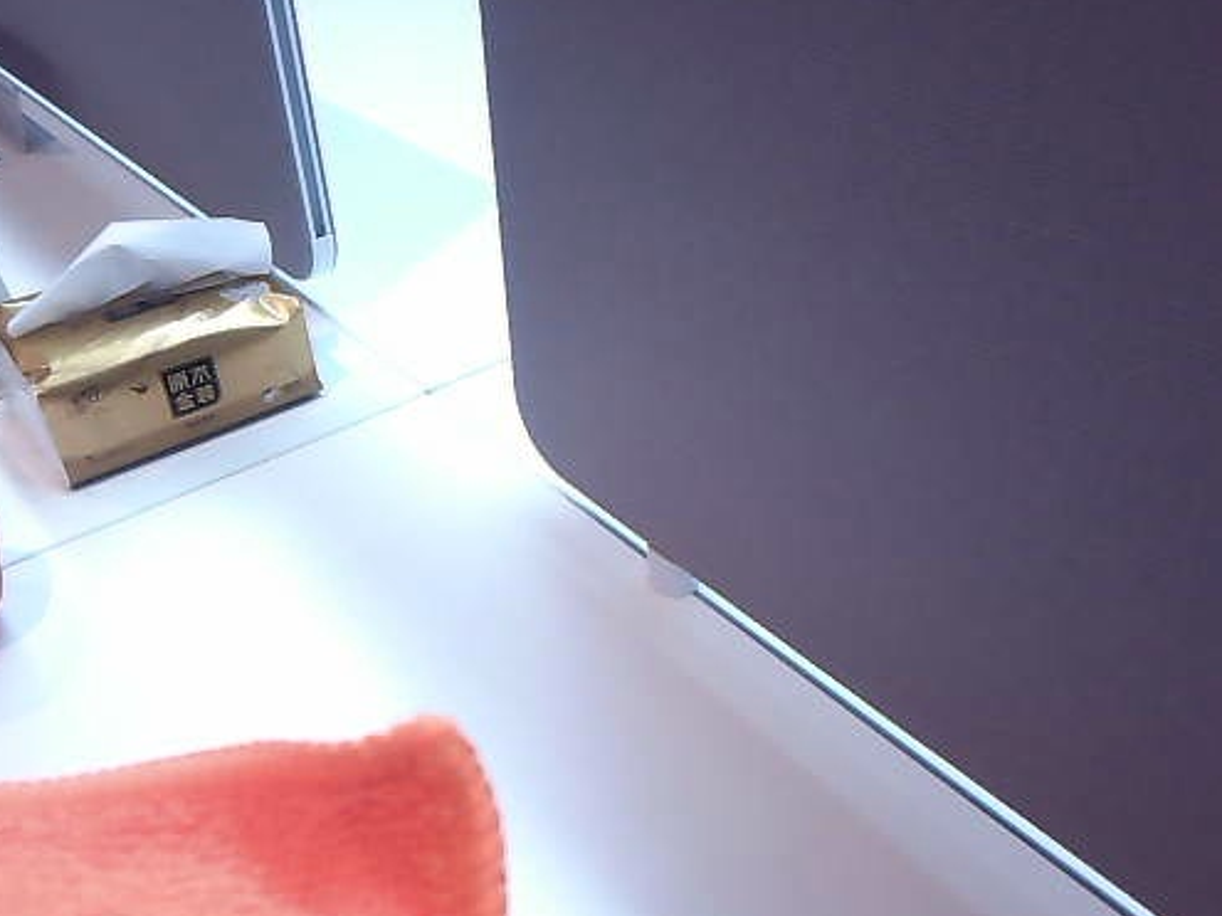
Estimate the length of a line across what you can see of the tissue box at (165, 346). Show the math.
Real span ≈ 13.5 cm
Edges: (32, 397), (297, 297)
Span in the image = sqrt((297 - 32)^2 + (397 - 297)^2) = 283 px
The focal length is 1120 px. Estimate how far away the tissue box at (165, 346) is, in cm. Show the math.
Depth = focal length * real span / span in the image = 1120 * 13.5 / 283 = 53.4 cm
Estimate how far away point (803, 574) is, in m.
0.395
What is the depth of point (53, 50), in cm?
85.6
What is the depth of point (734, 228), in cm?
34.6
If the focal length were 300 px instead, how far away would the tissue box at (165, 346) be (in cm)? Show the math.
Depth = focal length * real span / span in the image = 300 * 13.5 / 283 = 14.3 cm
